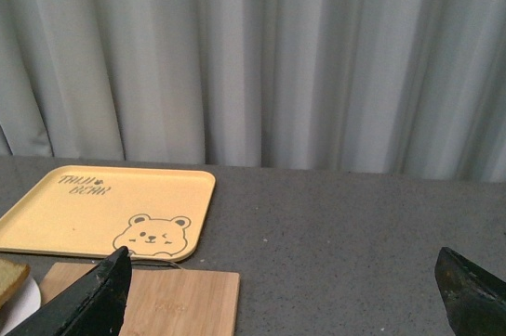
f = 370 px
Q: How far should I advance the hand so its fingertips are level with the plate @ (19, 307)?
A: About 19.5 cm.
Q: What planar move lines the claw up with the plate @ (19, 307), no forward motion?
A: Left 25.3 cm; down 25.6 cm.
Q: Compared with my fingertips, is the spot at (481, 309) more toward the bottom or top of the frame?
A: Bottom.
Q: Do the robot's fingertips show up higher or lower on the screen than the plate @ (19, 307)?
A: Higher.
